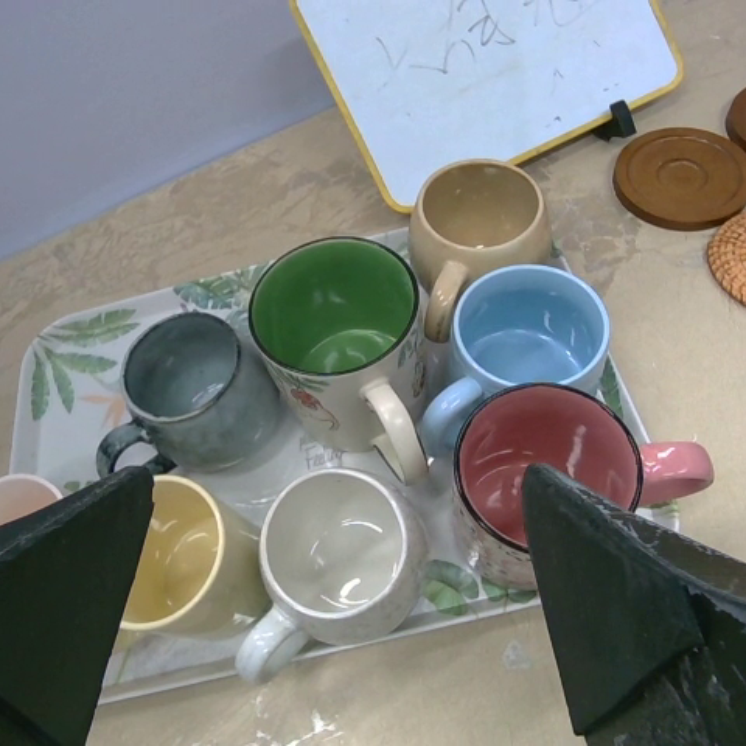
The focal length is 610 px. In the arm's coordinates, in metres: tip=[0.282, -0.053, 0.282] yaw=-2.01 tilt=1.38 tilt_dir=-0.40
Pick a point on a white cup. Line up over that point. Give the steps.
White cup: pixel (345, 550)
Spot straight below the gripper: (421, 639)
Gap right in the image ≈ -0.045 m
Gap up in the image ≈ 0.052 m
Image right, in the arm's axes = (cos(yaw), sin(yaw)) = (cos(-2.01), sin(-2.01)) = (-0.425, -0.905)
Image up, in the arm's axes = (-sin(yaw), cos(yaw)) = (0.905, -0.425)
Move = gap right * image right + gap up * image up = -0.045 * (-0.425, -0.905) + 0.052 * (0.905, -0.425) = (0.066, 0.019) m
Target = tip + move = (0.282, -0.053) + (0.066, 0.019) = (0.348, -0.034) m
Distance to move = sqrt(0.066^2 + 0.019^2) = 0.069 m
Lined up before the move (within 0.02 m)? 0.069 >= 0.02, so no
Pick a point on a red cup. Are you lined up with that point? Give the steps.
Red cup: pixel (555, 426)
Spot straight below the gripper: (421, 639)
Gap right in the image ≈ 0.083 m
Gap up in the image ≈ 0.089 m
Image right, in the arm's axes = (cos(yaw), sin(yaw)) = (cos(-2.01), sin(-2.01)) = (-0.425, -0.905)
Image up, in the arm's axes = (-sin(yaw), cos(yaw)) = (0.905, -0.425)
Move = gap right * image right + gap up * image up = 0.083 * (-0.425, -0.905) + 0.089 * (0.905, -0.425) = (0.045, -0.113) m
Target = tip + move = (0.282, -0.053) + (0.045, -0.113) = (0.327, -0.166) m
Distance to move = sqrt(0.045^2 + (-0.113)^2) = 0.122 m
Lined up (within 0.02 m)? 0.122 >= 0.02, so no
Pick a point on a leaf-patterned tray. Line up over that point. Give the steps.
Leaf-patterned tray: pixel (72, 403)
Spot straight below the gripper: (421, 639)
Gap right in the image ≈ -0.274 m
Gap up in the image ≈ 0.181 m
Image right, in the arm's axes = (cos(yaw), sin(yaw)) = (cos(-2.01), sin(-2.01)) = (-0.425, -0.905)
Image up, in the arm's axes = (-sin(yaw), cos(yaw)) = (0.905, -0.425)
Move = gap right * image right + gap up * image up = -0.274 * (-0.425, -0.905) + 0.181 * (0.905, -0.425) = (0.280, 0.171) m
Target = tip + move = (0.282, -0.053) + (0.280, 0.171) = (0.562, 0.118) m
Distance to move = sqrt(0.280^2 + 0.171^2) = 0.328 m
Lined up before the move (within 0.02 m)? 0.328 >= 0.02, so no
